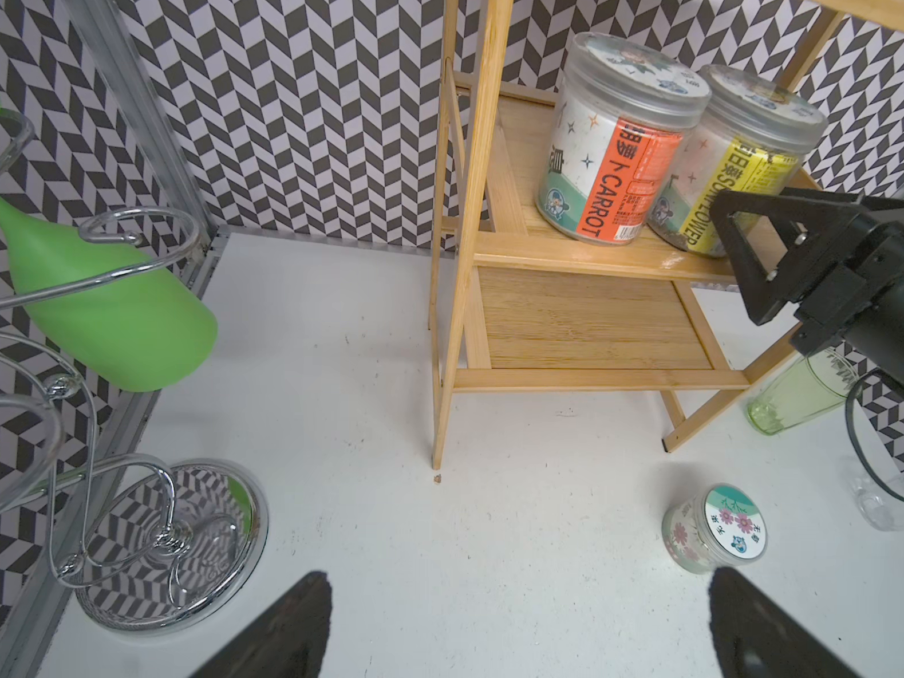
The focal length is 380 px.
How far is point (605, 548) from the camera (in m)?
0.47
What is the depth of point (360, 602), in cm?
38.4
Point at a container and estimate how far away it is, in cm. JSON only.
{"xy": [630, 103], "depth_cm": 19.6}
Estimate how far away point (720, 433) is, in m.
0.60
